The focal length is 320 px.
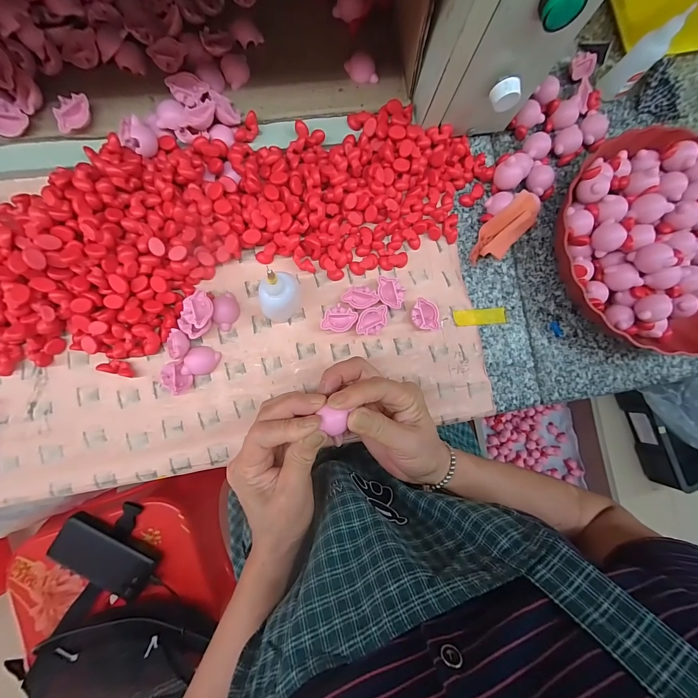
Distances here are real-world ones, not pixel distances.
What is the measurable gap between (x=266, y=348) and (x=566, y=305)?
0.349 m

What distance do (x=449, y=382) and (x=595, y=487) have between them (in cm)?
114.1

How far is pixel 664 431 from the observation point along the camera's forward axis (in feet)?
3.486

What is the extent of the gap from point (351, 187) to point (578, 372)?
1.087 feet

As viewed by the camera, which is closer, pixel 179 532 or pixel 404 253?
pixel 404 253

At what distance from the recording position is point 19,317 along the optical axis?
0.950ft

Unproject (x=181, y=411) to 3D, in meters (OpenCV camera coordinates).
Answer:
(-0.167, 0.062, 0.320)

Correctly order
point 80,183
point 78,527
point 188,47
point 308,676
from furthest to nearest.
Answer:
point 78,527, point 188,47, point 80,183, point 308,676

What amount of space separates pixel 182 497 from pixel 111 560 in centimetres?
12.9

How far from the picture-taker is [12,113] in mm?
305

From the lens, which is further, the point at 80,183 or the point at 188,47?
the point at 188,47

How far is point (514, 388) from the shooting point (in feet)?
1.178

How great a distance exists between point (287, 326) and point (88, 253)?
7.01 inches

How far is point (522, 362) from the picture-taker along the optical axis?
362 millimetres

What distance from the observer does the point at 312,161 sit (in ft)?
1.098

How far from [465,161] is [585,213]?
140 mm

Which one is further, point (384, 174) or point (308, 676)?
point (384, 174)

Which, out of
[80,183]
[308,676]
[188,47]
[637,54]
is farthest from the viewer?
[637,54]

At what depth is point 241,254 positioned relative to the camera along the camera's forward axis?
13.14 inches

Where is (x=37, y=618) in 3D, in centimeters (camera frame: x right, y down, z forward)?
(-50.9, 44.1, 52.7)

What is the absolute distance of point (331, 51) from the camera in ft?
1.140

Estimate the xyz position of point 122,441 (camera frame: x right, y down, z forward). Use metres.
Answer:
(-0.220, 0.090, 0.312)

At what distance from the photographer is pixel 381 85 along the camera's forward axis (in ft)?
1.149
